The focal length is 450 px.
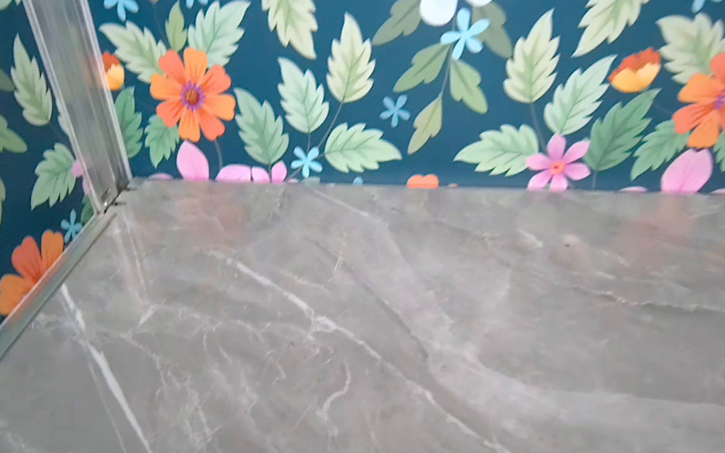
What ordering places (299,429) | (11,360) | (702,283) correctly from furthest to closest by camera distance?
(702,283) → (11,360) → (299,429)

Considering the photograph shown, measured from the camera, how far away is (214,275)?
341 millimetres

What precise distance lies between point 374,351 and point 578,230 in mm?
226

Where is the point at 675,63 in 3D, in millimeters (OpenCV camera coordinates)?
(273, -133, 440)

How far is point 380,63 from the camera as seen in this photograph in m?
0.437

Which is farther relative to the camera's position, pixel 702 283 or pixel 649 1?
pixel 649 1

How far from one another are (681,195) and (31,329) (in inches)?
22.17

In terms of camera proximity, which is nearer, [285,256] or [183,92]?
[285,256]

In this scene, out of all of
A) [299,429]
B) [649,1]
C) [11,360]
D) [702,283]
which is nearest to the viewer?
[299,429]

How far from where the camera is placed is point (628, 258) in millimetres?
380

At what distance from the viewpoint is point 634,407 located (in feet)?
0.866

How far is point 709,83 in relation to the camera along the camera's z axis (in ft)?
1.469

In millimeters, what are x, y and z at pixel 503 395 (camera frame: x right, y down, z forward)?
(79, 92, 264)

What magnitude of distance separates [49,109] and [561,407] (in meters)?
0.457

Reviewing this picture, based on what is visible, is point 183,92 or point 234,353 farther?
point 183,92

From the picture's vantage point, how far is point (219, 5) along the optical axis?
0.410 meters

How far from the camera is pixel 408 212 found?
425 millimetres

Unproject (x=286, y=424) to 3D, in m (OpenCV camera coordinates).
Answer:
(-0.043, 0.102, 0.238)

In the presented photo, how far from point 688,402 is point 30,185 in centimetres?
49.7

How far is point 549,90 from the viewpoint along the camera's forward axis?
45.1cm

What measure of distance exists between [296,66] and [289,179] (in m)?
0.116

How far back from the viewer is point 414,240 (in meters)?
0.390

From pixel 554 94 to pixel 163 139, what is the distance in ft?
1.299
